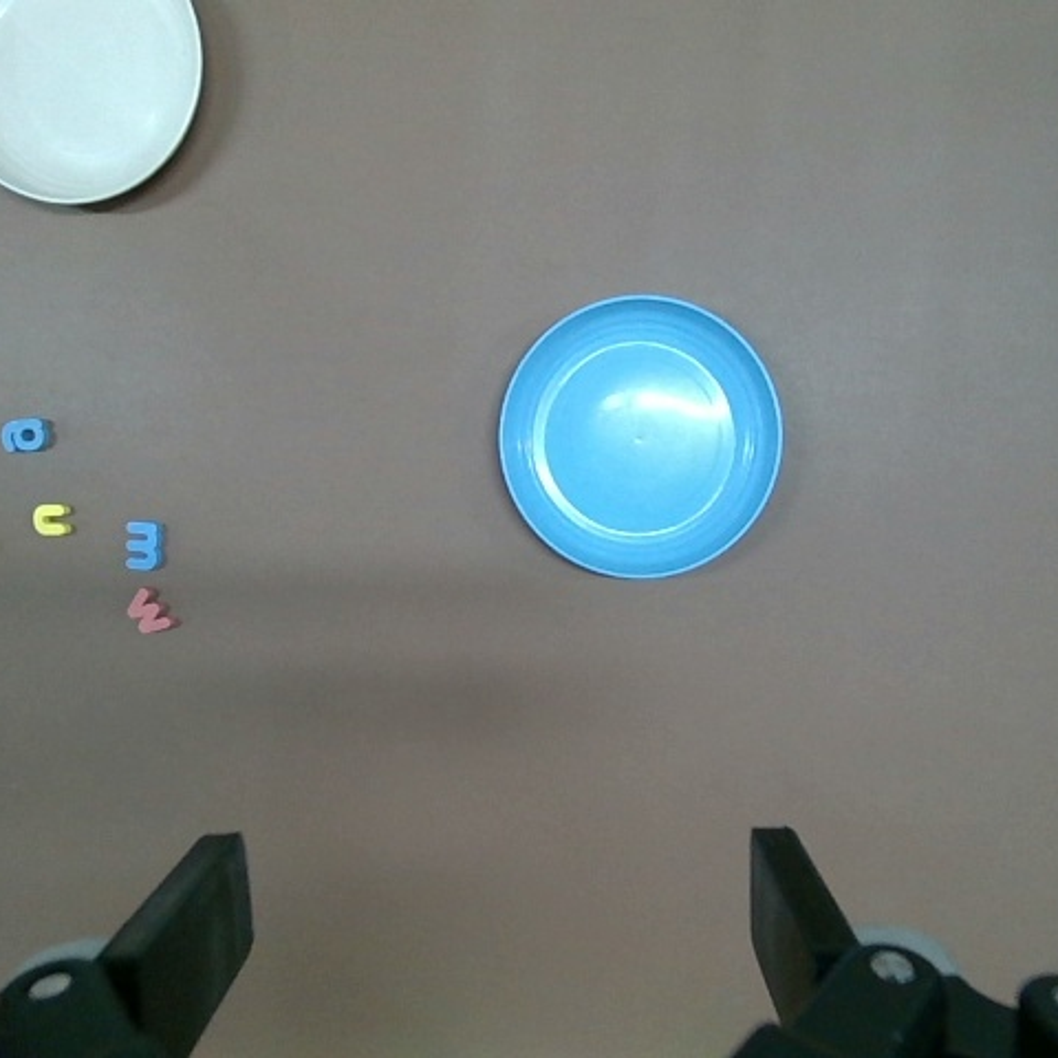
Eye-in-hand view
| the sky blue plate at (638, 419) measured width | 19.5 centimeters |
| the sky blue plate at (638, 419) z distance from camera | 61.1 centimeters |
